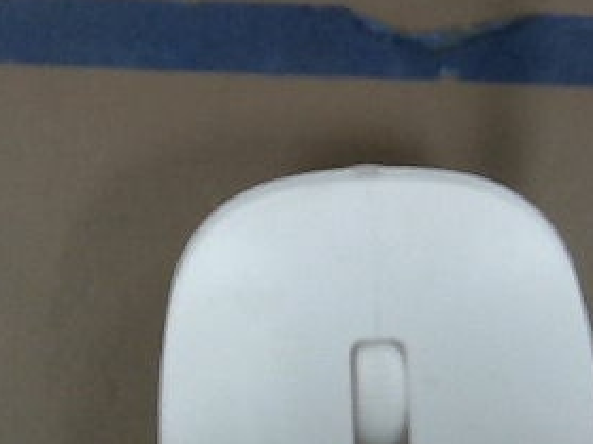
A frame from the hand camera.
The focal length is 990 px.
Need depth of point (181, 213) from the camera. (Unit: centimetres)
About 14.5 centimetres
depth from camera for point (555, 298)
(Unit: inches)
About 5.2 inches
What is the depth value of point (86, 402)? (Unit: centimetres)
About 15.2 centimetres
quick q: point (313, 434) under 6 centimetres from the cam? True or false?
False
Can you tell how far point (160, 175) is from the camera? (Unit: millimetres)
About 144 millimetres
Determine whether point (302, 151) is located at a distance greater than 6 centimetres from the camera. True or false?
True
